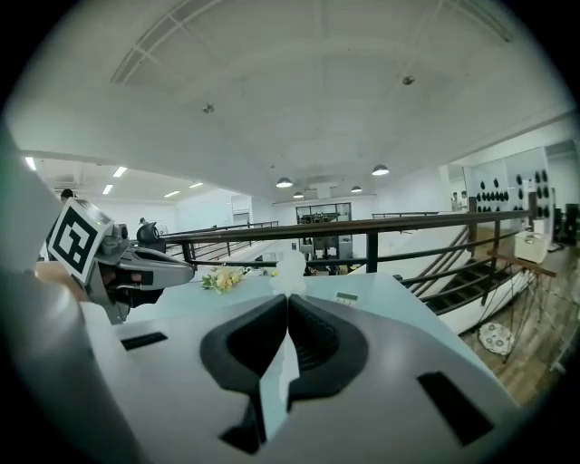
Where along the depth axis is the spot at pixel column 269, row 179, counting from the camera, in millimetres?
About 5837 mm from the camera.
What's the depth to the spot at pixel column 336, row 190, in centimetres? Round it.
Roughly 618 cm.
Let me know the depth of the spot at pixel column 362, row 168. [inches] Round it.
The camera is 192 in from the spot at pixel column 362, row 168.
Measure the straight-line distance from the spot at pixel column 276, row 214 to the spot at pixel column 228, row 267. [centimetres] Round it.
Around 651 cm, point to point.
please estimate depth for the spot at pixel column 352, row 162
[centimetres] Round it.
About 463 cm from the camera.
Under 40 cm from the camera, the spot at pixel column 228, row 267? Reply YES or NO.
NO
